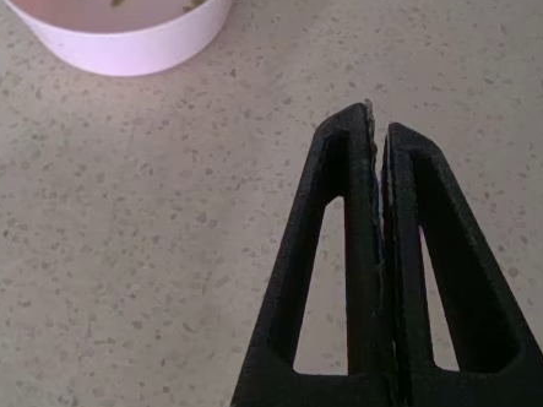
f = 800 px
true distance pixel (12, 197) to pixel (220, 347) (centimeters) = 11.3
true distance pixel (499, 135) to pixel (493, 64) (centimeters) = 3.9
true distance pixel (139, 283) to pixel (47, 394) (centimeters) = 5.4
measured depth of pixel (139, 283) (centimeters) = 32.5
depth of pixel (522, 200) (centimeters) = 33.6
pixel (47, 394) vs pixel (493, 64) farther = pixel (493, 64)
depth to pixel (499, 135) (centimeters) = 35.0
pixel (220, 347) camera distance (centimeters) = 31.1
